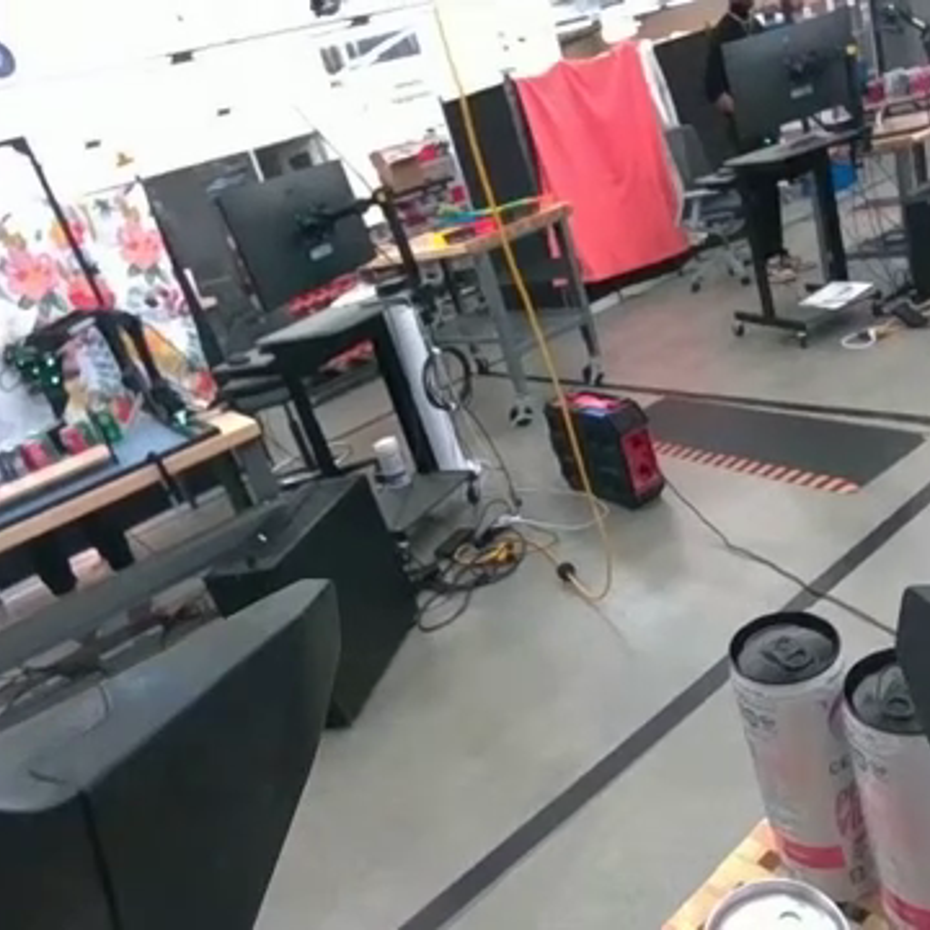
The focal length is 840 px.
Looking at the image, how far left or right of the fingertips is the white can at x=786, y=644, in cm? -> Best guess: 10.8 centimeters right.
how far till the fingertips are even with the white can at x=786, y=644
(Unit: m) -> About 0.261 meters along the axis.
